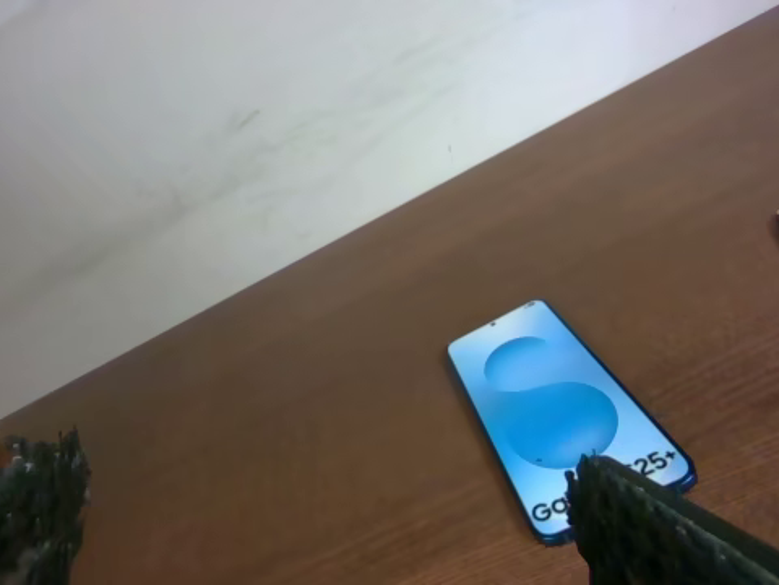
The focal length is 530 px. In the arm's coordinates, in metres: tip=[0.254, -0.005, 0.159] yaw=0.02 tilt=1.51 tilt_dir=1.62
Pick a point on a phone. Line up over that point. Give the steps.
Phone: pixel (559, 413)
Where the gripper would land: below the picture
Offset right in the picture ≈ 0.046 m
Offset up in the picture ≈ 0.144 m
Picture right, in the arm's axes = (cos(yaw), sin(yaw)) = (cos(0.02), sin(0.02)) = (1.000, 0.020)
Picture up, in the arm's axes = (-sin(yaw), cos(yaw)) = (-0.020, 1.000)
Move = offset right * picture right + offset up * picture up = 0.046 * (1.000, 0.020) + 0.144 * (-0.020, 1.000) = (0.043, 0.145) m
Goal = tip + move = (0.254, -0.005) + (0.043, 0.145) = (0.297, 0.140) m
Length of the move = sqrt(0.043^2 + 0.145^2) = 0.151 m
Lined up already (within 0.02 m)? 0.151 >= 0.02, so no
